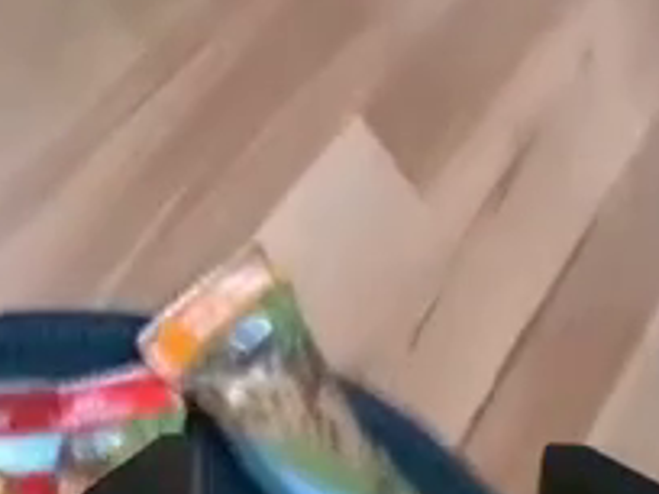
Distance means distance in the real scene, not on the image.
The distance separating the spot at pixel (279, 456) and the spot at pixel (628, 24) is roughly 224 millimetres.
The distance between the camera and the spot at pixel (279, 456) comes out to 260 millimetres.
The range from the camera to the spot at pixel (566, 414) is 346 millimetres.
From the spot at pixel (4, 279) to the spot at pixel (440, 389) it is 136 millimetres.
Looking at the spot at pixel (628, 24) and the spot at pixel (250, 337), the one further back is the spot at pixel (628, 24).
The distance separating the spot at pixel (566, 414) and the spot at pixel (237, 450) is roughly 132 millimetres.
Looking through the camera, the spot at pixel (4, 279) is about 242 millimetres away.
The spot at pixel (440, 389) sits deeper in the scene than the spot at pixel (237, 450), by 53 millimetres.
